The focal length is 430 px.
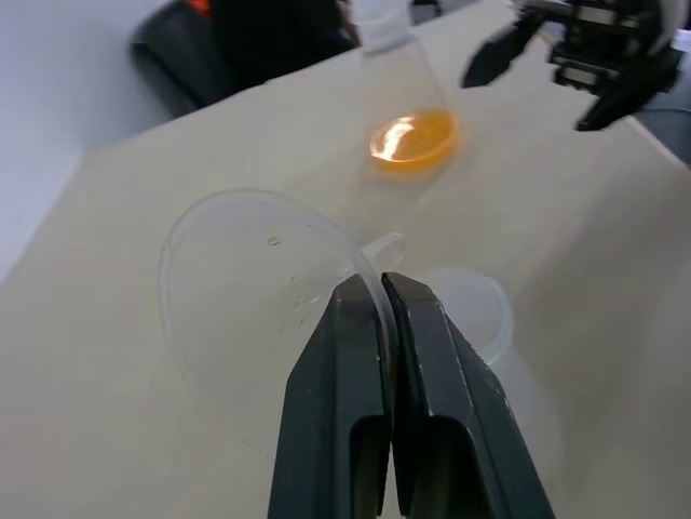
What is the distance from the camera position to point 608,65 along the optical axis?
0.856 ft

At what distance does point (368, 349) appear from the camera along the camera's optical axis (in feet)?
0.214

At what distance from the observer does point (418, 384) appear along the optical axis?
0.062 metres

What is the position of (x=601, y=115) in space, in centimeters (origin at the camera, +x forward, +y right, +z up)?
(26.6, 16.3, 9.2)

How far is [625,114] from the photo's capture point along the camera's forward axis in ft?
0.871

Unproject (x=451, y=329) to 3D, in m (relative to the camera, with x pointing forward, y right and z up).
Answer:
(0.071, 0.018, -0.012)

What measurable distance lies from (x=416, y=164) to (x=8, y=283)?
0.605 m

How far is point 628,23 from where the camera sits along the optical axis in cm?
24.0

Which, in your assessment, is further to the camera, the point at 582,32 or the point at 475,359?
the point at 582,32

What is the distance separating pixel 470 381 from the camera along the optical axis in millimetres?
63

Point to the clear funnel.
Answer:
(242,288)

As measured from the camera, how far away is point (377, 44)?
40.2cm

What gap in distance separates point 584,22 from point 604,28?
0.040 ft

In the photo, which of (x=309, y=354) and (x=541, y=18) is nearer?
(x=309, y=354)

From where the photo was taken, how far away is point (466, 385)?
6.2cm

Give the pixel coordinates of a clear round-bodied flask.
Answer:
[405,108]

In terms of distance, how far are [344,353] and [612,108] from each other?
282mm
